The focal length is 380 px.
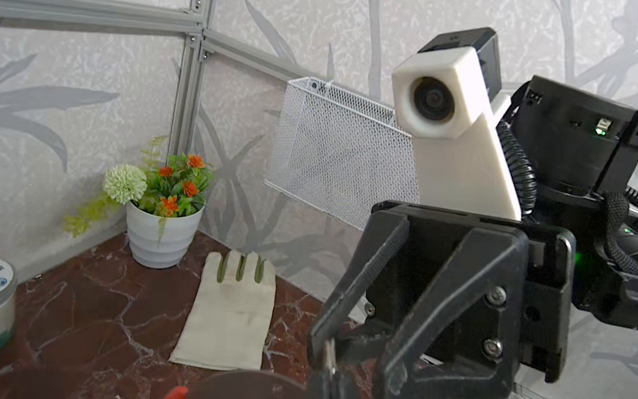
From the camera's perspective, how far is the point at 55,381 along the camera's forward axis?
0.499 m

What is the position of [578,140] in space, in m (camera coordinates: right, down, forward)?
(0.144, -0.031, 0.205)

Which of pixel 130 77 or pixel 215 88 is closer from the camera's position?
pixel 130 77

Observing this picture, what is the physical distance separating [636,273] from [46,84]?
693mm

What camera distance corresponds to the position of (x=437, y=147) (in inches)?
7.08

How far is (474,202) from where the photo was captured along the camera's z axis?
0.606 ft

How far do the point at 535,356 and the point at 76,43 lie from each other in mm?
661

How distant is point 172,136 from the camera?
82.4cm

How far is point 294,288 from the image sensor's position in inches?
30.40

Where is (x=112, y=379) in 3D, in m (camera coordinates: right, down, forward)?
(-0.269, 0.218, 0.523)

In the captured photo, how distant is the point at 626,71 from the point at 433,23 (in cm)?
28.8

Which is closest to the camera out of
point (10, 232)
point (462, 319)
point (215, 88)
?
point (462, 319)

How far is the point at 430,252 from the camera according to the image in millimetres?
186

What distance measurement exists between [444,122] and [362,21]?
0.545 m

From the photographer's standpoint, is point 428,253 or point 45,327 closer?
point 428,253

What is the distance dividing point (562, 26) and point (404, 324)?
23.56 inches

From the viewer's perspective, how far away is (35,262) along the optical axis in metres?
0.638

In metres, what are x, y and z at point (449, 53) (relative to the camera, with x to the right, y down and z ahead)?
(0.055, -0.058, 0.156)

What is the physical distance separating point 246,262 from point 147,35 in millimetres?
426

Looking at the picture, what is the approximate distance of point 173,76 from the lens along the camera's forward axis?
75.7cm

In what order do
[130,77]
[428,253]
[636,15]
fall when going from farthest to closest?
1. [130,77]
2. [636,15]
3. [428,253]

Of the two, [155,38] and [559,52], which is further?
[155,38]

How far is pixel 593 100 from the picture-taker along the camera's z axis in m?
0.199
